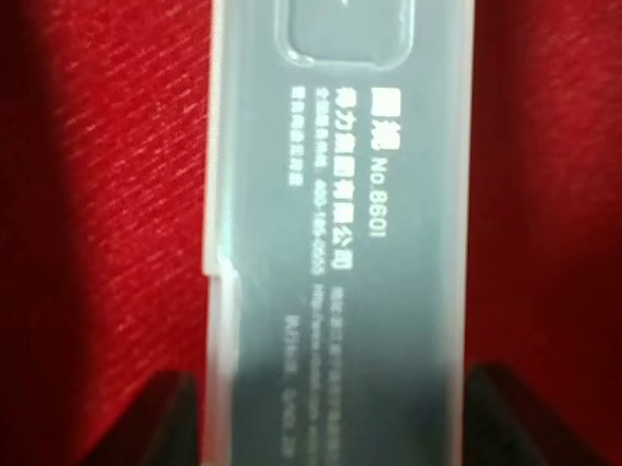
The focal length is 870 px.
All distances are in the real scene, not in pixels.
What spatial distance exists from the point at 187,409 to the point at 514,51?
0.073 meters

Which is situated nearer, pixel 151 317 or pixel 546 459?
pixel 546 459

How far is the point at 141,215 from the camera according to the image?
0.135m

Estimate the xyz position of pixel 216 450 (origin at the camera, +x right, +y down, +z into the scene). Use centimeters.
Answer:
(-1.2, 2.7, 11.0)

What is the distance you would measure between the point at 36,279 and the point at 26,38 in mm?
37

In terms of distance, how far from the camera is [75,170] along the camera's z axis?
0.438 ft

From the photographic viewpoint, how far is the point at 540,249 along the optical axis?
13.7 centimetres

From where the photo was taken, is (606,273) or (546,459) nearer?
(546,459)

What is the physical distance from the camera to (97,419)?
0.136 metres

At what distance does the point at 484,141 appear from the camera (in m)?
0.135

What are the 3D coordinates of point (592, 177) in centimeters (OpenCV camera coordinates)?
(4.4, -0.9, 13.7)

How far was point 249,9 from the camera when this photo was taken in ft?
0.359

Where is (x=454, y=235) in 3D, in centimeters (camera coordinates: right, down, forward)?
(1.8, 0.0, 11.2)

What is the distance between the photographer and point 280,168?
0.109m

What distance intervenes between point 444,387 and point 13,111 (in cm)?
7.5

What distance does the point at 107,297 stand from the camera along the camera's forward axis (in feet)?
0.444

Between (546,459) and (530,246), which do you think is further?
(530,246)

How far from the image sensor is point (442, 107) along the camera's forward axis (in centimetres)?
11.1

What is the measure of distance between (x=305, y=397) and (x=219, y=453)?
13 millimetres
